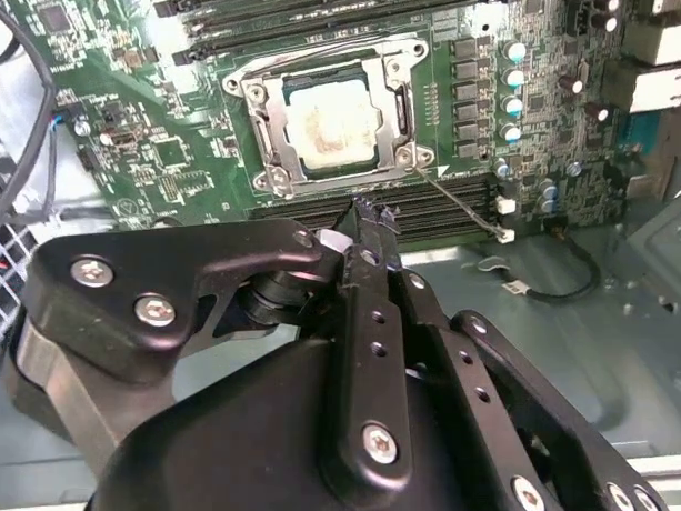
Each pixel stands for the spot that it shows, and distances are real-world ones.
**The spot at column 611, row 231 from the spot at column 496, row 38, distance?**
About 13.5 cm.

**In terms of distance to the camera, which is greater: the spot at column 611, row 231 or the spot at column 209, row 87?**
The spot at column 611, row 231.

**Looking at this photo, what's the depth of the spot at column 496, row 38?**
About 20.8 cm.

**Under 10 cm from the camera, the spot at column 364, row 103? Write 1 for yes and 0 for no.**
0

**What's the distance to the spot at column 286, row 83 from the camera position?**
About 21.7 cm.

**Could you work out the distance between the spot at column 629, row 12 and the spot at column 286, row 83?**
About 16.2 cm.

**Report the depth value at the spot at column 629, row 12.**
About 20.0 cm.

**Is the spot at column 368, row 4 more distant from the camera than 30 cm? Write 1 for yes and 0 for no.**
0

